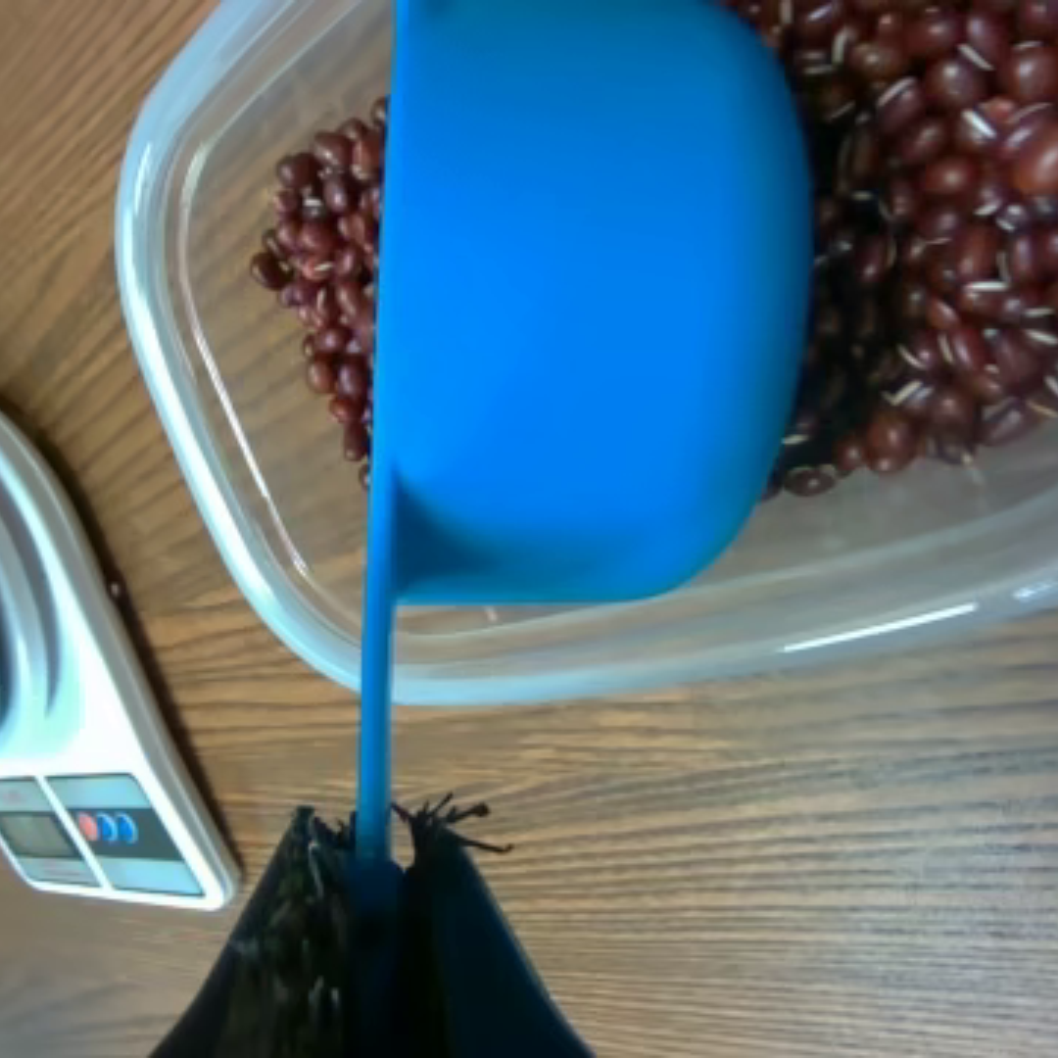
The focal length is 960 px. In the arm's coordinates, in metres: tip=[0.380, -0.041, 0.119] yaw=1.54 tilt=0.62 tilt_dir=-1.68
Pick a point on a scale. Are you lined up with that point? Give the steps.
Scale: pixel (86, 794)
Where the gripper would land, going straight down: (625, 650)
Error right in the image ≈ -0.229 m
Error up in the image ≈ -0.163 m
Image right, in the arm's axes = (cos(yaw), sin(yaw)) = (cos(1.54), sin(1.54)) = (0.031, 1.000)
Image up, in the arm's axes = (-sin(yaw), cos(yaw)) = (-1.000, 0.031)
Move = error right × image right + error up × image up = -0.229 × (0.031, 1.000) + (-0.163) × (-1.000, 0.031) = (0.156, -0.234) m
Target = tip + move = (0.380, -0.041) + (0.156, -0.234) = (0.536, -0.275) m
Length of the move = √(0.156² + (-0.234)²) = 0.281 m
Lined up (within 0.02 m)? 0.281 ≥ 0.02, so no
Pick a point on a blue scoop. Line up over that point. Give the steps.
Blue scoop: pixel (595, 166)
Where the gripper would land, going straight down: (625, 650)
Error right in the image ≈ -0.002 m
Error up in the image ≈ 0.066 m
Image right, in the arm's axes = (cos(yaw), sin(yaw)) = (cos(1.54), sin(1.54)) = (0.031, 1.000)
Image up, in the arm's axes = (-sin(yaw), cos(yaw)) = (-1.000, 0.031)
Move = error right × image right + error up × image up = -0.002 × (0.031, 1.000) + 0.066 × (-1.000, 0.031) = (-0.066, 0.000) m
Target = tip + move = (0.380, -0.041) + (-0.066, 0.000) = (0.314, -0.041) m
Length of the move = √((-0.066)² + 0.000²) = 0.066 m
Lined up already (within 0.02 m)? 0.066 ≥ 0.02, so no
